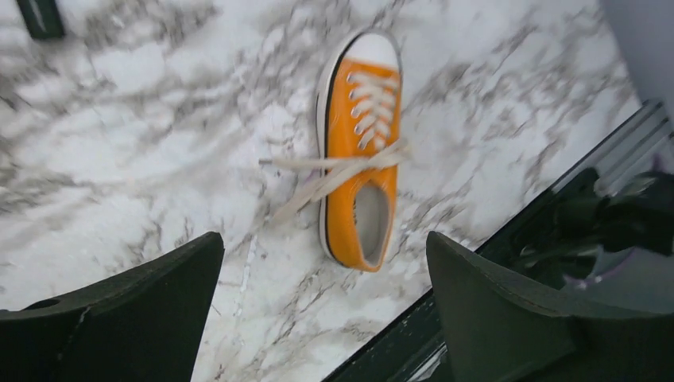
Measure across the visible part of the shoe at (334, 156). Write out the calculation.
True span ~ 20.4 cm
Edge pixels: (319, 226), (362, 30)
Span in pixels = sqrt((362 - 319)**2 + (226 - 30)**2) = 201 px
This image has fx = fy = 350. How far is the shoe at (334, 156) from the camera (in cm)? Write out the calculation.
Distance = focal length * true span / span in pixels = 350 * 20.4 / 201 = 35.5 cm
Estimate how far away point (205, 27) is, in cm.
33.2
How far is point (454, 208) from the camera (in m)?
0.43
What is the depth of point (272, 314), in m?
0.35
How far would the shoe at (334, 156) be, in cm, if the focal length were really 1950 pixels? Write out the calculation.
Distance = focal length * true span / span in pixels = 1950 * 20.4 / 201 = 197.9 cm
